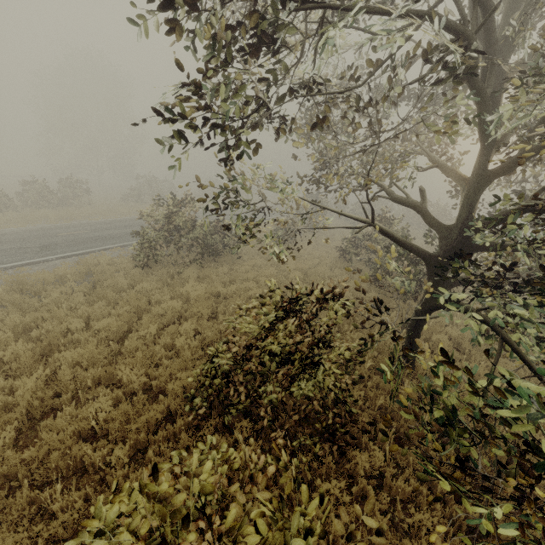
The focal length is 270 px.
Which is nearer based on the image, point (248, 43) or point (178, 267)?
point (248, 43)

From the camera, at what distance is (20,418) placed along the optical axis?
4.77 meters

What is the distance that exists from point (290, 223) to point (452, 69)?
15.0 meters

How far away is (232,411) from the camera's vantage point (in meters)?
4.90

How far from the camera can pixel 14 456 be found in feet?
13.8

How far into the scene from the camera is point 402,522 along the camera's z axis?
4160 mm

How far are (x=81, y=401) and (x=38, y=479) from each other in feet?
6.31

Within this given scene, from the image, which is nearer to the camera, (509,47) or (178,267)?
(509,47)

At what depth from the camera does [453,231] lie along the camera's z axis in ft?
18.8

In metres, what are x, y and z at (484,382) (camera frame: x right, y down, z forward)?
(2.52, 1.31, 3.24)

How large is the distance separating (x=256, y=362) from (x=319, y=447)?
2159 millimetres

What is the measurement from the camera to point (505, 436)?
3.32m

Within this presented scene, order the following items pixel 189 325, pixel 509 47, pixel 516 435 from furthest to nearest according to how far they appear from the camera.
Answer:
pixel 189 325, pixel 509 47, pixel 516 435

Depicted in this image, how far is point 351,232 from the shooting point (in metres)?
15.5

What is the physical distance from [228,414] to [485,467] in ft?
15.4

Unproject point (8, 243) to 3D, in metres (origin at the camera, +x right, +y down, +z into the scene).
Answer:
(-13.14, -1.42, 13.55)

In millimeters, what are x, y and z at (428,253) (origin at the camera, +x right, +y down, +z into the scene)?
(3468, -425, 6047)

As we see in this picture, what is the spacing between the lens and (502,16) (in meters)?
5.07

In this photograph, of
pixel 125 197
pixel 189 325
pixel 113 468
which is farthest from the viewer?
pixel 125 197

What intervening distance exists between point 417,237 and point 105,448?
2856 cm

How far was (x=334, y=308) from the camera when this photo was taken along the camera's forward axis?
15.2 feet

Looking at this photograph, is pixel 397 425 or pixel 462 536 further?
pixel 397 425
